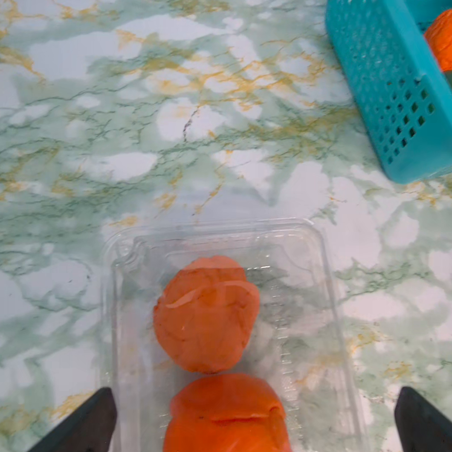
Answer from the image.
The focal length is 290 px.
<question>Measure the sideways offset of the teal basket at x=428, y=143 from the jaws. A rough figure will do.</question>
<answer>13 centimeters right.</answer>
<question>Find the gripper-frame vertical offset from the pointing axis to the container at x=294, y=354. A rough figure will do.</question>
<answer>8 centimeters down.</answer>
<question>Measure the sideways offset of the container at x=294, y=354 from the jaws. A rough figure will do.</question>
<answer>3 centimeters right.</answer>
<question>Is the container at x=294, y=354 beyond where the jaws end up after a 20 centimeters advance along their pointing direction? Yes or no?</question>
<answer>No.</answer>
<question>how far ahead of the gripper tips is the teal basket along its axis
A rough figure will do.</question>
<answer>15 centimeters.</answer>
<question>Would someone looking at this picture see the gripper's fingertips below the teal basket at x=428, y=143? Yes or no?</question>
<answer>Yes.</answer>
